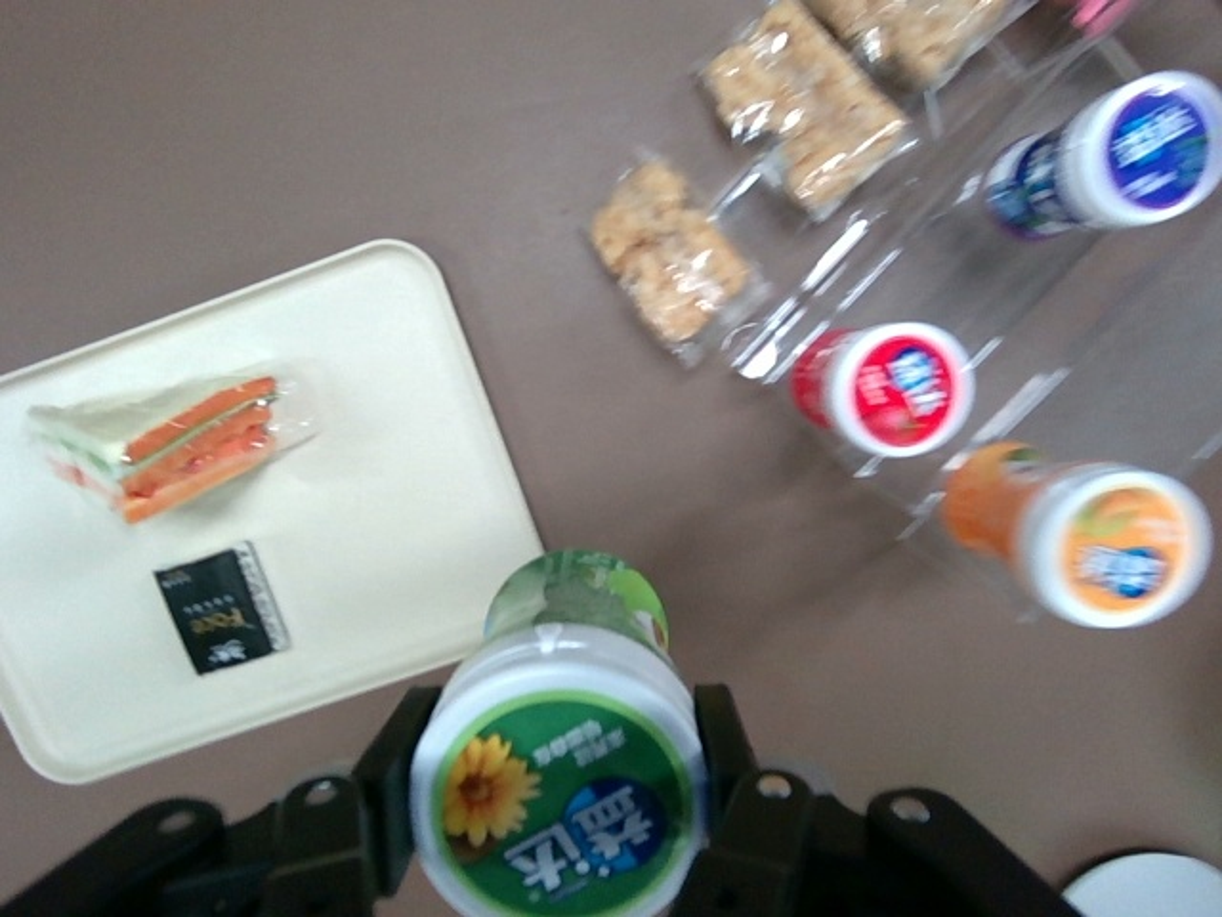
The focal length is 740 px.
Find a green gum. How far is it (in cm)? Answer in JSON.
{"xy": [556, 793], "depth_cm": 12.9}
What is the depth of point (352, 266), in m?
0.450
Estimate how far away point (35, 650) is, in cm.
48.6
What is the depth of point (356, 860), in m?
0.089
